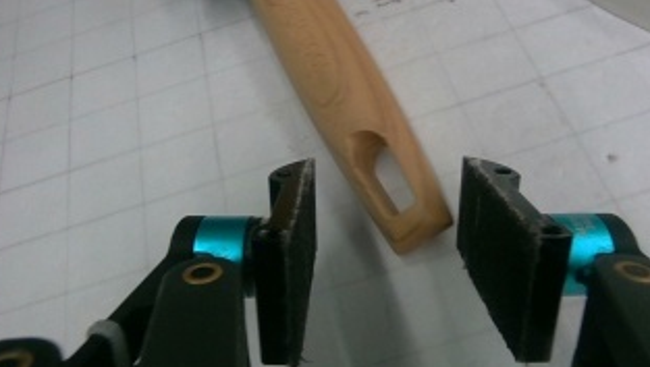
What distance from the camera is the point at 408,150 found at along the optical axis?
0.308ft

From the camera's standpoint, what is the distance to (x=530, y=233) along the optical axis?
63mm

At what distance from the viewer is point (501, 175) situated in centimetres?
8.1

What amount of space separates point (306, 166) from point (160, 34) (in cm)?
10.1

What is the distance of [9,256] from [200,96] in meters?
0.072

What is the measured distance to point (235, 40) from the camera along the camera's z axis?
0.153 m

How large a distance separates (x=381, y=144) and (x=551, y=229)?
4.7 centimetres

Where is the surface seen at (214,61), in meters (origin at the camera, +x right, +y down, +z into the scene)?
(-0.036, -0.041, 0.150)

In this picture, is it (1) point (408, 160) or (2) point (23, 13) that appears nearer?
(1) point (408, 160)

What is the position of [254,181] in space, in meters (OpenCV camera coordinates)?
(-0.020, -0.001, 0.128)

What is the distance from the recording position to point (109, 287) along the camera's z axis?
123 mm

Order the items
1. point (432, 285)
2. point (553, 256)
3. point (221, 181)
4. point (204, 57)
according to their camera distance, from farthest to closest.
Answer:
point (204, 57)
point (221, 181)
point (432, 285)
point (553, 256)

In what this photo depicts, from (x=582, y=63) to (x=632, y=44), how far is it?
0.050 ft

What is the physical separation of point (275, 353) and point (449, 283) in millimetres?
51

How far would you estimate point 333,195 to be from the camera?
0.121m

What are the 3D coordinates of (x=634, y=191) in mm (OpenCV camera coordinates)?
(75, 2, 106)

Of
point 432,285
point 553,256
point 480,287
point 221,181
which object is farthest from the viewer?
point 221,181

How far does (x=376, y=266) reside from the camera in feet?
0.365

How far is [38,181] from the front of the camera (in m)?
0.144

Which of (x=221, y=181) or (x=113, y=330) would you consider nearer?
(x=113, y=330)

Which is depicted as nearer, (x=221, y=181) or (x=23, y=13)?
(x=221, y=181)

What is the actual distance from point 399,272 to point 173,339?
0.065 metres

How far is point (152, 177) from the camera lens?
0.136 m
